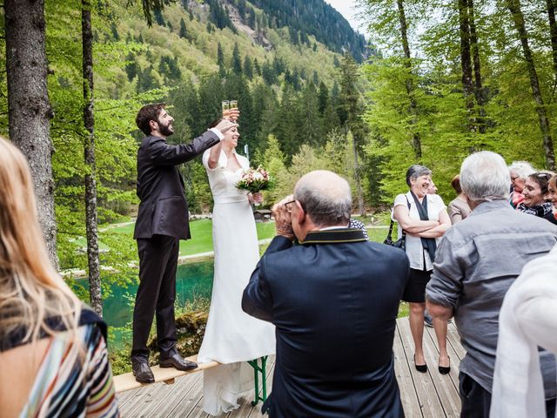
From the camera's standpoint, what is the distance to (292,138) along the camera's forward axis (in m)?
61.5

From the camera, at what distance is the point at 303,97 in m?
66.8

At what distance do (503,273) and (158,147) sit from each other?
2290mm

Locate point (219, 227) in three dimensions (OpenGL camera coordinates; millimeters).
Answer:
(-492, -157, -3504)

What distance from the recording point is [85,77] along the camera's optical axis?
277 inches

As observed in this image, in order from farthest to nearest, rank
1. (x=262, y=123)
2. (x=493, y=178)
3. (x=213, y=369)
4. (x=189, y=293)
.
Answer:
(x=262, y=123) > (x=189, y=293) > (x=213, y=369) > (x=493, y=178)

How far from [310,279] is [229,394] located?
2364 millimetres

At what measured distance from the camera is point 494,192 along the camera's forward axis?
2.27m

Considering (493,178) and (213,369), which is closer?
(493,178)

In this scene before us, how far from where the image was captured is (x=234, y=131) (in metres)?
3.47

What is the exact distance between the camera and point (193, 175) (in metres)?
56.0

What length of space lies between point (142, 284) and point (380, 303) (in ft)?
6.27

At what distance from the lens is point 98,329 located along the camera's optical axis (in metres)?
1.01

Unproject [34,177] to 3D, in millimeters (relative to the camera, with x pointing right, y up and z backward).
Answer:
(-2853, 371, -4891)

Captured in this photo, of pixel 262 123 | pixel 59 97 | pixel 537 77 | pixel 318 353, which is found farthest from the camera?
pixel 262 123

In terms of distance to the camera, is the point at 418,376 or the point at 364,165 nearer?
the point at 418,376

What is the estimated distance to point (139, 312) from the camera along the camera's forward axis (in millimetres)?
3029

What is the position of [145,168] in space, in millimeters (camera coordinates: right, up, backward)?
(-981, 299, -3094)

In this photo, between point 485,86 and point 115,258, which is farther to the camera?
point 485,86

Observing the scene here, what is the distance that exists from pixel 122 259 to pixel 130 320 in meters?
10.9

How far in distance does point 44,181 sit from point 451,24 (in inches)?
425

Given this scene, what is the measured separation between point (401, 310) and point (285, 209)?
8136 mm

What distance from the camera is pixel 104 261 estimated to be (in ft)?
28.3
